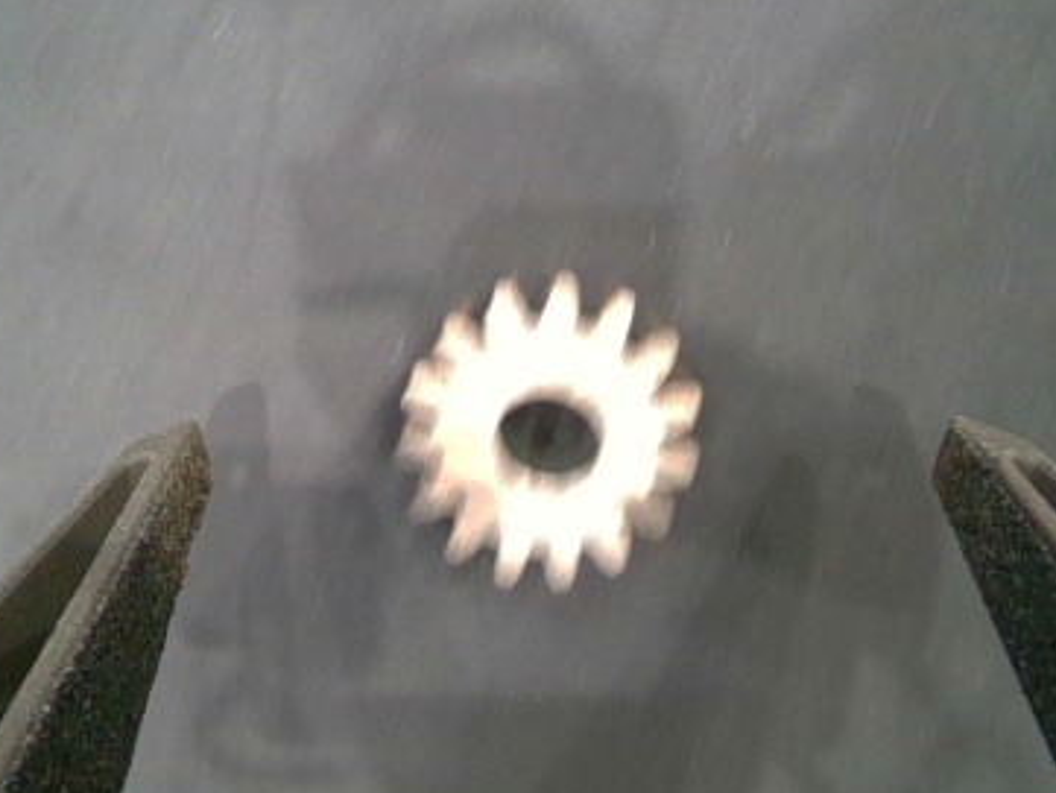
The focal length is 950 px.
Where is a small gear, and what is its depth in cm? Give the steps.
Position in the image: (551, 373)
Edges: (409, 423), (689, 438)
Span in the image = sqrt((689 - 409)**2 + (438 - 423)**2) = 280 px
Real span ~ 4.1 cm
Distance = focal length * real span / span in the image = 950 * 4.1 / 280 = 13.9 cm
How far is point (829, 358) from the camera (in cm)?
14.8
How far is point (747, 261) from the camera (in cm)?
14.5
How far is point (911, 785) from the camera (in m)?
0.170
